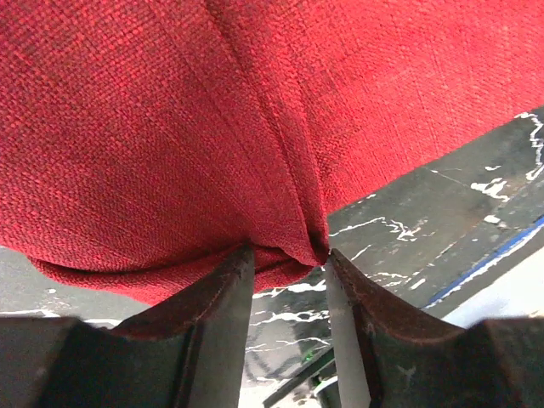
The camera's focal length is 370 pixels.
Say whether the surface at [198, 285] is located less than 13 cm from the camera that shot this. Format: JSON
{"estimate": true}
The surface at [365, 156] or the surface at [288, 141]: which one is farther away from the camera? Format: JSON
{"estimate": "surface at [365, 156]"}
In this picture, how far from the camera is the surface at [125, 142], in centimetres? Format: JSON
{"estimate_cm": 9.1}
Could you check which is nearer to the camera, the surface at [272, 354] or the surface at [171, 292]? Format: JSON
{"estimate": "surface at [171, 292]"}
